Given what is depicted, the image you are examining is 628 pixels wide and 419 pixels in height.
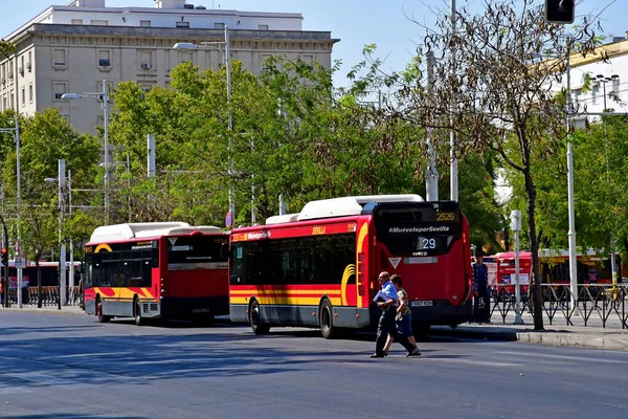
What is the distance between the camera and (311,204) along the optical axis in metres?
32.9

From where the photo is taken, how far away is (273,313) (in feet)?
112

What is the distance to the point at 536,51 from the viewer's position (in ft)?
97.3

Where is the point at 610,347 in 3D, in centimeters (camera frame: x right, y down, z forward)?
(552, 256, 2595)

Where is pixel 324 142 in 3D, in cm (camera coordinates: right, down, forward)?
(29, -174, 3656)

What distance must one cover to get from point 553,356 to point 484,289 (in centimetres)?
1090

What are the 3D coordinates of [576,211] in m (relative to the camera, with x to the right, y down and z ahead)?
(11.39, 0.07, 60.66)

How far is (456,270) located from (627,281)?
4432cm

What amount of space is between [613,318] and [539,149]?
4.21 m

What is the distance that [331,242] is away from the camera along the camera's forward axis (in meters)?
31.1

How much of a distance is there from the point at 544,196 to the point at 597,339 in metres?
34.4

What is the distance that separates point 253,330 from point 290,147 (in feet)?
30.2

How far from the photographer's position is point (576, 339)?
1072 inches

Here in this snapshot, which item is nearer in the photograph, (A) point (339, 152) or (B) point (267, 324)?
(B) point (267, 324)

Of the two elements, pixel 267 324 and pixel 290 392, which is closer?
pixel 290 392

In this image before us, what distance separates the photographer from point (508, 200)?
70625 mm

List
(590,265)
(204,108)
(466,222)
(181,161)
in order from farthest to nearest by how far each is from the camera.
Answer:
(590,265) > (181,161) > (204,108) > (466,222)

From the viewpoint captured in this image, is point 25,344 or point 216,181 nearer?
point 25,344

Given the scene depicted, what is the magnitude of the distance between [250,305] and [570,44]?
11.2 meters

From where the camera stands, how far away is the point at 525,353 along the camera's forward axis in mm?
24734

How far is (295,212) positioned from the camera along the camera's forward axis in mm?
45562

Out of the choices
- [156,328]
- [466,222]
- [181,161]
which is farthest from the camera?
[181,161]

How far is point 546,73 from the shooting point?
30.0 meters
